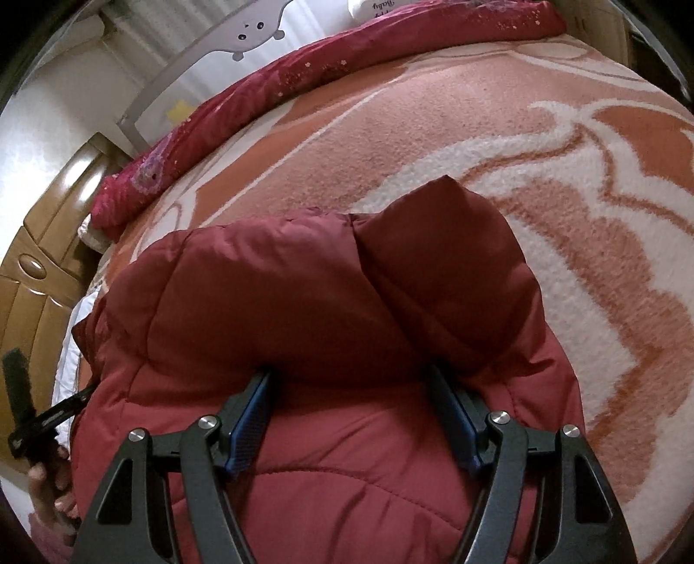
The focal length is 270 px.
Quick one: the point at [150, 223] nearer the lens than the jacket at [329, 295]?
No
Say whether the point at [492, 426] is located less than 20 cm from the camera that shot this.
Yes
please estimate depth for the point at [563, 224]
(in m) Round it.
0.13 m
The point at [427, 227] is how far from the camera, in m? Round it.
0.09 m
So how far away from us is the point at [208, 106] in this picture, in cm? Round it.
56 cm
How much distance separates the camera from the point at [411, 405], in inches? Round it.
4 in
